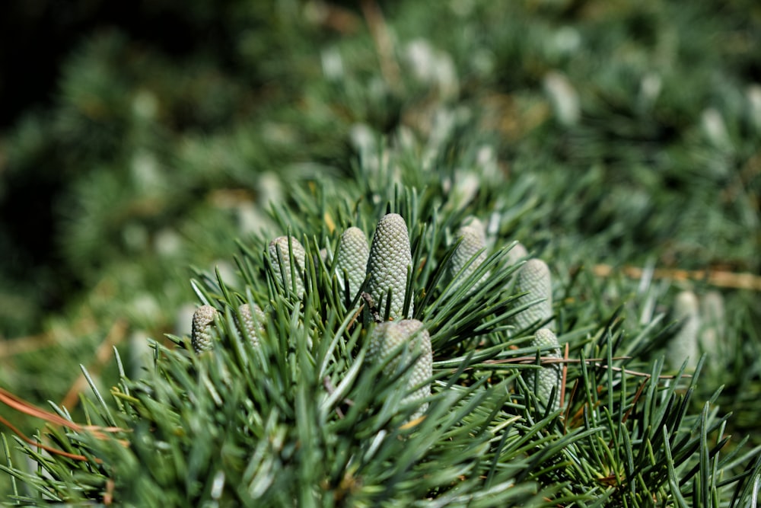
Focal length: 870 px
1. What's the pale green cone located at 390,265's width? I need it in meters. Number only.
0.015
2. How big is the pale green cone located at 390,265 along its longest side? I need it in meters. Number only.
0.036
